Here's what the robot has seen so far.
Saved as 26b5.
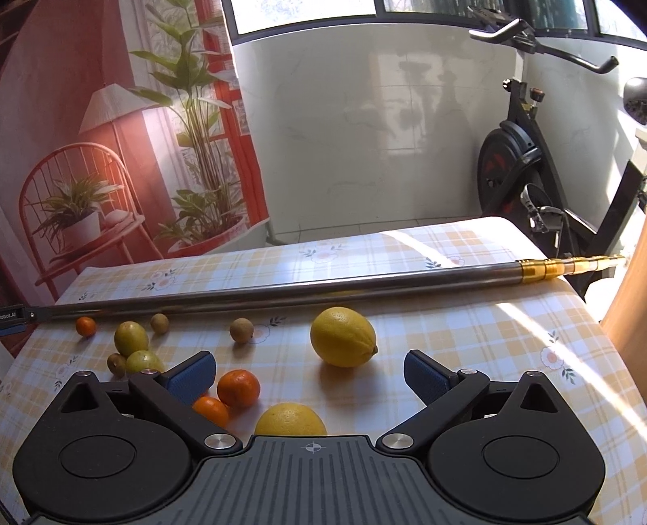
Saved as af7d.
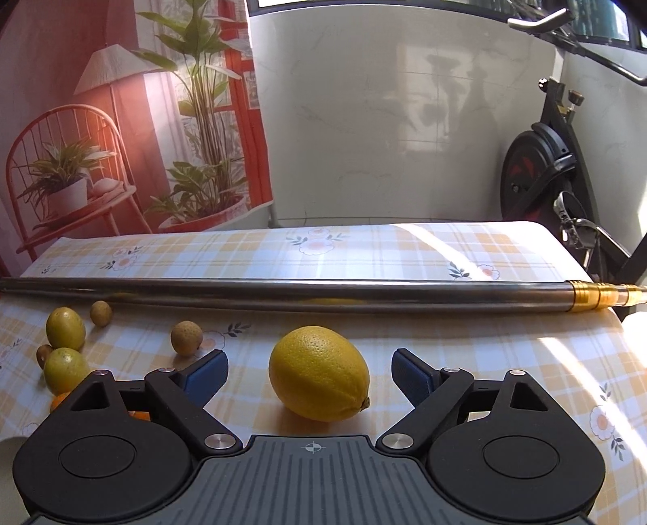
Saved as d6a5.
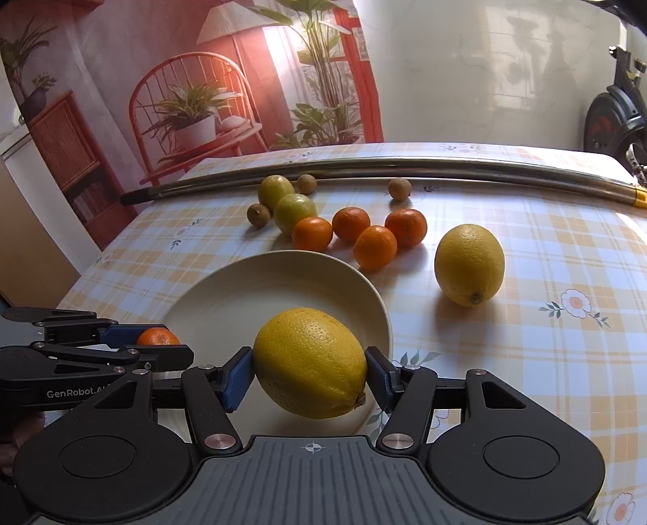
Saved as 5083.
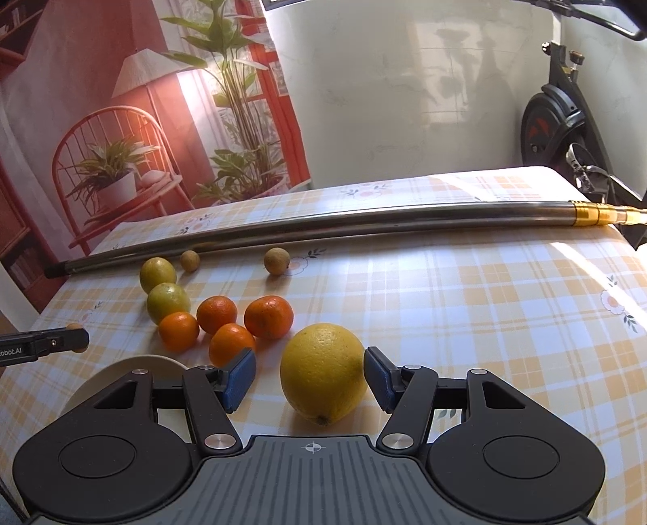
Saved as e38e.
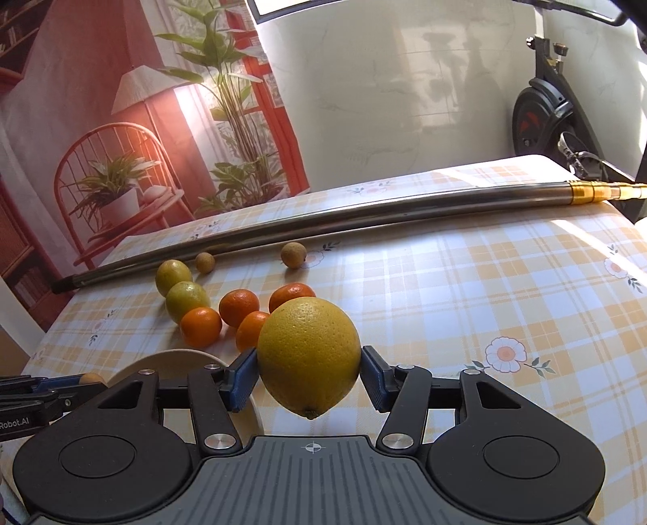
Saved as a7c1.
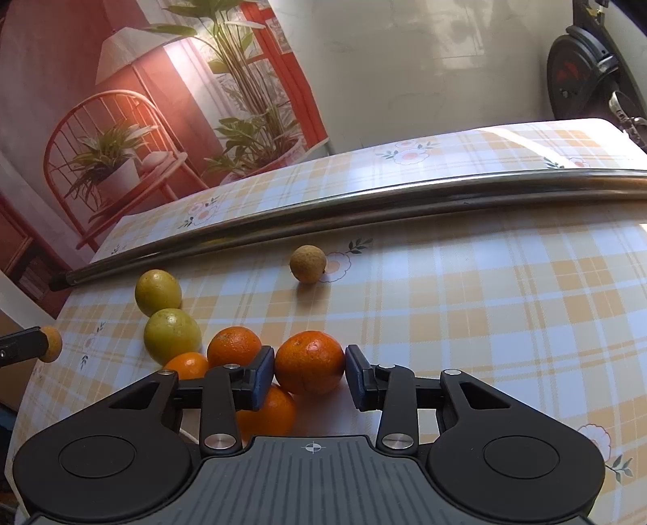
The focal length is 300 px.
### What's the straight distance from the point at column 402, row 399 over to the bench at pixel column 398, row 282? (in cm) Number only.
13.2

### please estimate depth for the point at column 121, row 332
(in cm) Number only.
29.3

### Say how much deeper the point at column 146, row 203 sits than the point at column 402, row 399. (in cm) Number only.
74.7

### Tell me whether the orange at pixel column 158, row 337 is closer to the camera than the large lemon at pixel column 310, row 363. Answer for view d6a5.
no

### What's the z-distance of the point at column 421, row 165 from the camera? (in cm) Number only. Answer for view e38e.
129.3

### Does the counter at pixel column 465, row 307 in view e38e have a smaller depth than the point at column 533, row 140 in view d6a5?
yes

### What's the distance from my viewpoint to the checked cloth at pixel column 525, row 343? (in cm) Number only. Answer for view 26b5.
25.1

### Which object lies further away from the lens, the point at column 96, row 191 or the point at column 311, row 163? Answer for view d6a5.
point at column 96, row 191

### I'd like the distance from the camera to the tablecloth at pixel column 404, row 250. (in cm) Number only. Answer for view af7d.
31.7

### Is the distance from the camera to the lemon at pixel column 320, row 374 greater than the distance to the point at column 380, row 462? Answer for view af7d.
yes

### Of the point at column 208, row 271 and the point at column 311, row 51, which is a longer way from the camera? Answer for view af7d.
point at column 311, row 51

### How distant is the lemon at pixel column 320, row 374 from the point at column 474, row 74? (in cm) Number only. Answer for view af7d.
131.9

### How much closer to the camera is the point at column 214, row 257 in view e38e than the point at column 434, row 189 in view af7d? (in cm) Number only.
83.2

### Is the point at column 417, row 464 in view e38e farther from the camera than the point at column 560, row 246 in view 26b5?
no

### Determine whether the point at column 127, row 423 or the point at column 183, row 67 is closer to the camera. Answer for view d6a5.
point at column 127, row 423

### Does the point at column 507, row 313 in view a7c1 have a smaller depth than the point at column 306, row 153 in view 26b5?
yes

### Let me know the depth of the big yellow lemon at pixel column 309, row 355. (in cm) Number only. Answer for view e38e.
11.6

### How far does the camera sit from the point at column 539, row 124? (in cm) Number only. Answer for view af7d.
67.2

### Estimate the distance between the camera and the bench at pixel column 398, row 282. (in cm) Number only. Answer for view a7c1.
20.0

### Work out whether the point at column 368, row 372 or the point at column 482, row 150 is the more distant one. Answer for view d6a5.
point at column 482, row 150

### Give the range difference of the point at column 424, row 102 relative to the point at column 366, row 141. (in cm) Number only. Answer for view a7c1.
-18.7

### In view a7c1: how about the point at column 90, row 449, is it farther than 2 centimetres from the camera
yes

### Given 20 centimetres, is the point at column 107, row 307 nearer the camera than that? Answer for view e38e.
no

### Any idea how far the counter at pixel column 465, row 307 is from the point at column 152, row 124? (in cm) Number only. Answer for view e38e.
100.5

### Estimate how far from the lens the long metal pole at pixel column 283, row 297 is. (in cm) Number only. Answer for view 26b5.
35.5

